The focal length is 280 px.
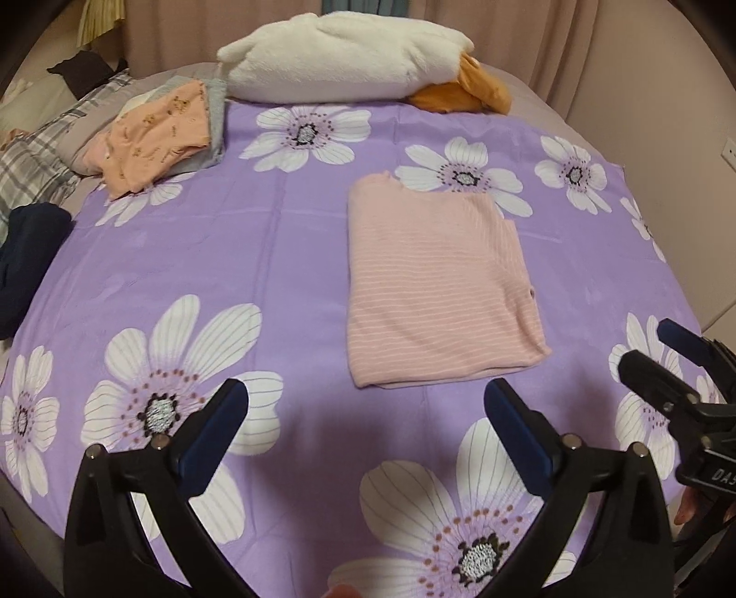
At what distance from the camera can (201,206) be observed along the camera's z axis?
35.5 centimetres

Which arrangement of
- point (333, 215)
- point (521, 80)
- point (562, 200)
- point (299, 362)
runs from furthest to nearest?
point (521, 80) → point (562, 200) → point (333, 215) → point (299, 362)

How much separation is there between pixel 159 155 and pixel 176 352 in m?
0.399

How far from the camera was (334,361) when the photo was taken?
0.240m

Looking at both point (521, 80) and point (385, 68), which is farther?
point (521, 80)

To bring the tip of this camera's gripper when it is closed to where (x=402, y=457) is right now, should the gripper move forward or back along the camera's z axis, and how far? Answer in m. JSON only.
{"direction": "forward", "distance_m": 0.065}

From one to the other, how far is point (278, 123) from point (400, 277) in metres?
0.424

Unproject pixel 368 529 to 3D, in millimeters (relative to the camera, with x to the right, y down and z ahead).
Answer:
(-1, 169, 160)

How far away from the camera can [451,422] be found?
0.702ft

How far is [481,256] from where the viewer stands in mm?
288

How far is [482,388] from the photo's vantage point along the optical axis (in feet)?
0.763

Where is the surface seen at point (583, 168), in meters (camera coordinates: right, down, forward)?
(0.500, -0.310, 0.467)

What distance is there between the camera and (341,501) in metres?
0.172

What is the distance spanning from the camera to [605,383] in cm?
23.5

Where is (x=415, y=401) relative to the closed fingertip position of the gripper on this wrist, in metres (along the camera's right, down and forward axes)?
(0.038, 0.049, 0.093)

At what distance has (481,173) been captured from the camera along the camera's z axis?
17.55 inches

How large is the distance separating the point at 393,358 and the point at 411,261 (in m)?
0.097

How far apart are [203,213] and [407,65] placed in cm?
43.1

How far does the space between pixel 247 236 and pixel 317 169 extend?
173 millimetres

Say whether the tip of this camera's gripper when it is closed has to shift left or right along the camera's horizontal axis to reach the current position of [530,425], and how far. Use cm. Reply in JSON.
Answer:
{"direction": "right", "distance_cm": 5.2}

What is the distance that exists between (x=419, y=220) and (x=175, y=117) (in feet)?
1.652

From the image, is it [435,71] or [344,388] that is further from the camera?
[435,71]

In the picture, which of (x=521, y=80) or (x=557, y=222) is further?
(x=521, y=80)

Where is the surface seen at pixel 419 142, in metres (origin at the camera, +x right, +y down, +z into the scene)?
(0.094, -0.299, 0.470)

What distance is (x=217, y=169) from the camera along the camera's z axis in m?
0.414

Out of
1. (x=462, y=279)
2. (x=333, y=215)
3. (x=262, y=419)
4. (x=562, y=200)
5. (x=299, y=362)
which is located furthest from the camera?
(x=562, y=200)

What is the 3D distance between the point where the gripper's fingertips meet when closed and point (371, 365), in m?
0.106
